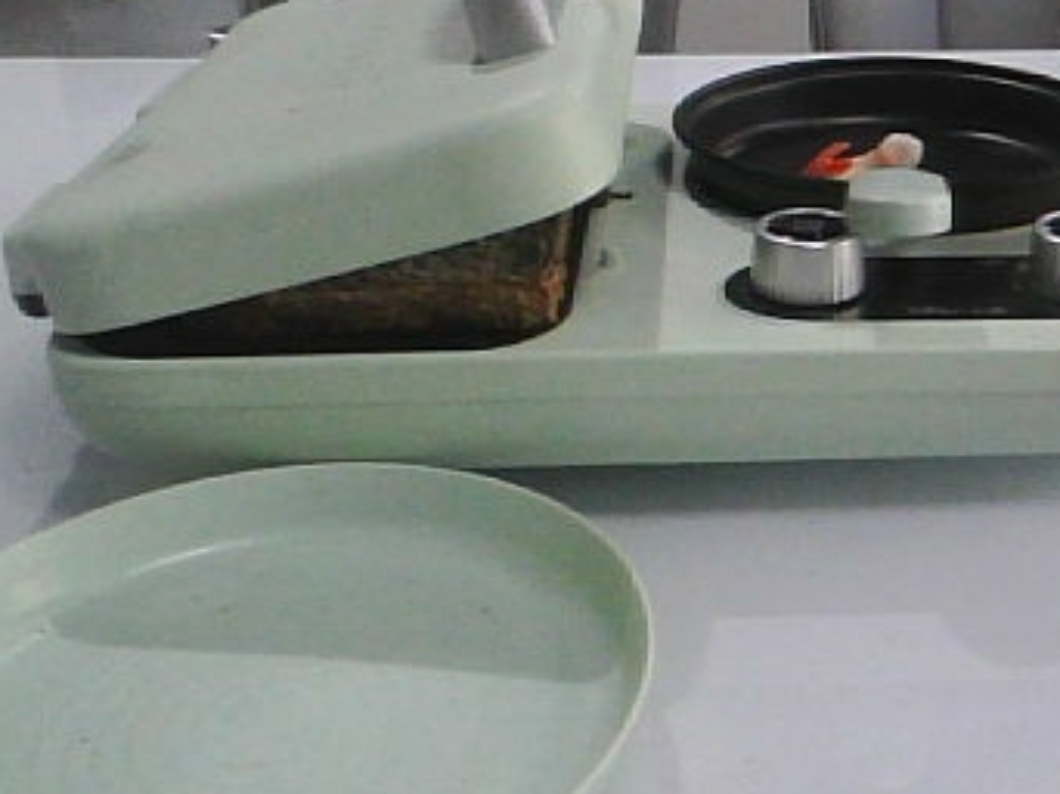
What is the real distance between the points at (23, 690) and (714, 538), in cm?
18.6
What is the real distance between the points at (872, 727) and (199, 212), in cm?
22.0
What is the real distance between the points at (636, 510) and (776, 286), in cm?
8.2
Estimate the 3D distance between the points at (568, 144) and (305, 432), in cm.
11.0
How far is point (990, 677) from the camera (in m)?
0.39
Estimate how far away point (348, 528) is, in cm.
43.3
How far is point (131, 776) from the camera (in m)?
0.34
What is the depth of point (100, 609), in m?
0.40
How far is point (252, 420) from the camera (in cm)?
42.3
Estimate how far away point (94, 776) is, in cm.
34.1
